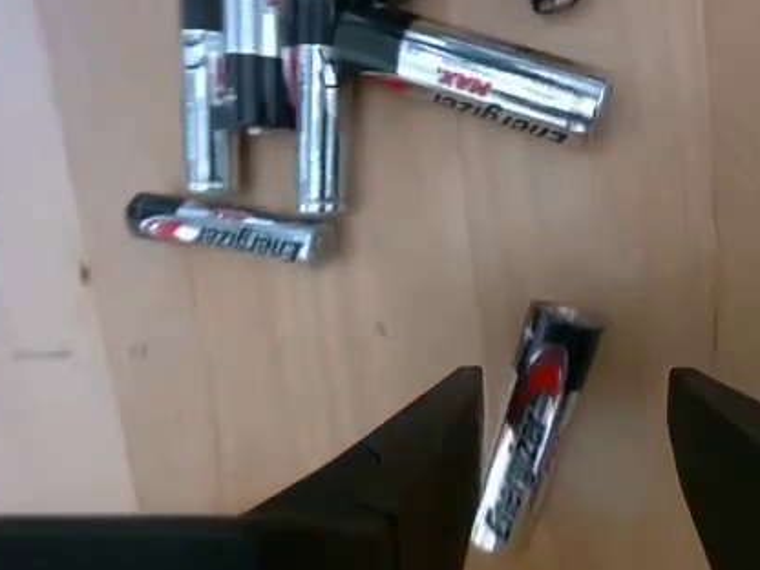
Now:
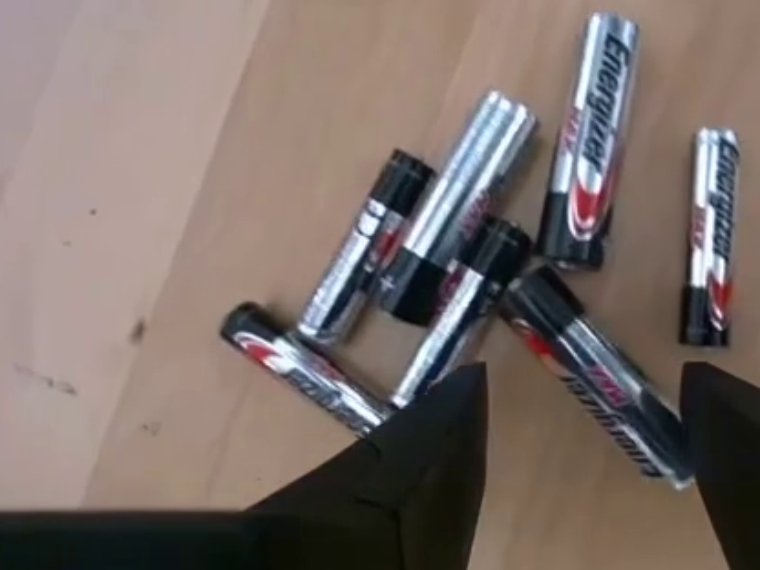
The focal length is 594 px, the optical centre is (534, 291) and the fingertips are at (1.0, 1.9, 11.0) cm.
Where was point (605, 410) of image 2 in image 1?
[481, 105]
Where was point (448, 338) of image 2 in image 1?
[318, 123]
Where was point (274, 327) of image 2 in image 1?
[172, 202]
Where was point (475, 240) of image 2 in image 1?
[292, 13]
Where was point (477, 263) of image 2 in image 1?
[306, 36]
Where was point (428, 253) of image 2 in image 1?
[254, 47]
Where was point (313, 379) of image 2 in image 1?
[222, 228]
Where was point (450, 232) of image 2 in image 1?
[264, 18]
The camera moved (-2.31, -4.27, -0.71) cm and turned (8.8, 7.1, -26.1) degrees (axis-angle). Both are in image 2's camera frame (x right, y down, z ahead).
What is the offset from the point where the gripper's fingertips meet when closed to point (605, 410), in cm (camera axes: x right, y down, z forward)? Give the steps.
Same point in image 1: (481, 105)
Lens distortion: small
Without the rotation = (481, 105) rotated by (-8.8, -7.1, 26.1) degrees = (477, 177)
Parallax in y = 177 - 410 = -233 px
Pixels from centre = 177 - 291 = -114 px
Depth = (focal length × move down - pixels from centre × move ahead) / parallax = (594 × (-4.27) - (-114) × (-0.71)) / (-233) = (-2536.38 - 80.94) / (-233) = -2617.32 / (-233) = 11.2 cm
Right of the camera = (x - centre x) × depth / focal length = (605 - 534) × 11.2 / 594 = 1.3 cm
Down from the camera = (y - centre y) × depth / focal length = (410 - 291) × 11.2 / 594 = 2.2 cm
Offset = (right, down, depth) - fingertips = (1.3, 2.2, 11.2) - (1.0, 1.9, 11.0) = (0.3, 0.3, 0.2) cm
Between the fingers? yes
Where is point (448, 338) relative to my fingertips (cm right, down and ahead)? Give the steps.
Same point in image 1: (318, 123)
Lens distortion: small
Without the rotation = (318, 123) rotated by (-8.8, -7.1, 26.1) degrees = (322, 117)
Parallax in y = 117 - 338 = -221 px
Pixels from centre = 117 - 291 = -174 px
Depth = (focal length × move down - pixels from centre × move ahead) / parallax = (594 × (-4.27) - (-174) × (-0.71)) / (-221) = (-2536.38 - 123.54) / (-221) = -2659.92 / (-221) = 12.0 cm
Right of the camera = (x - centre x) × depth / focal length = (448 - 534) × 12.0 / 594 = -1.7 cm
Down from the camera = (y - centre y) × depth / focal length = (338 - 291) × 12.0 / 594 = 0.9 cm
Offset = (right, down, depth) - fingertips = (-1.7, 0.9, 12.0) - (1.0, 1.9, 11.0) = (-2.7, -1.0, 1.0) cm
Between the fingers? maybe
